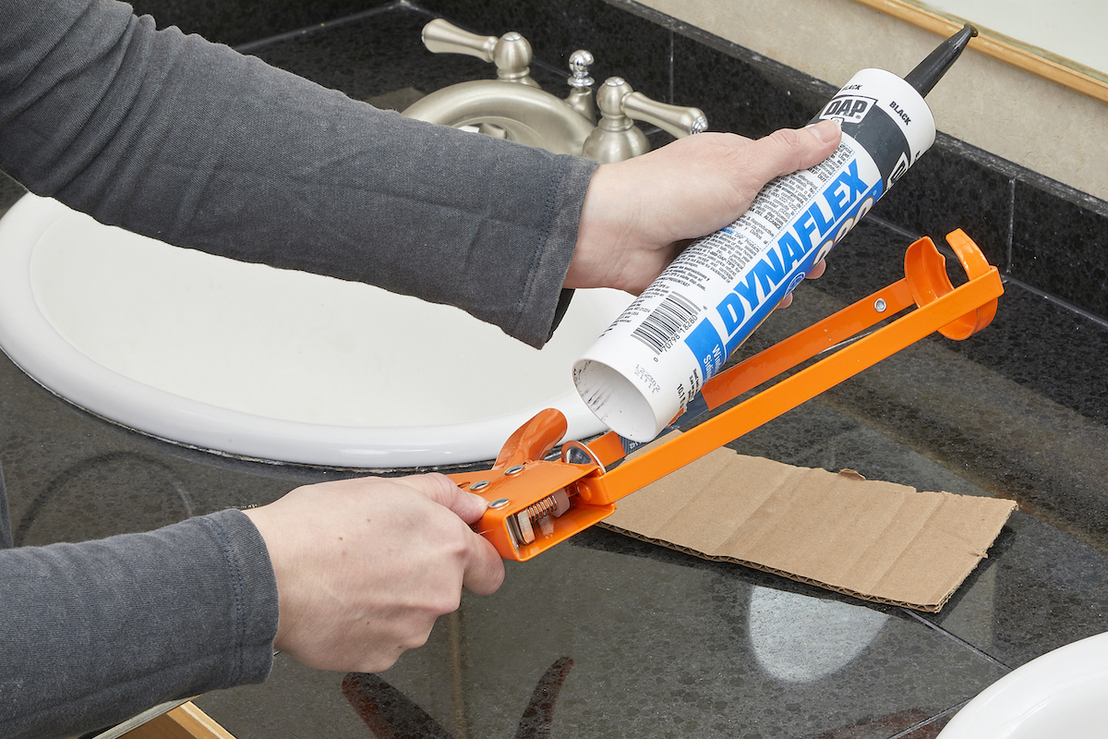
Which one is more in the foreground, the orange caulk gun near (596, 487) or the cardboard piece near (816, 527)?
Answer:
The orange caulk gun
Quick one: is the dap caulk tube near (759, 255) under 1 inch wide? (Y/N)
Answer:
N
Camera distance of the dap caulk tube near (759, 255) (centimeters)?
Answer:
86.2 centimeters
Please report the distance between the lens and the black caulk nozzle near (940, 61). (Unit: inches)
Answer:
36.0 inches
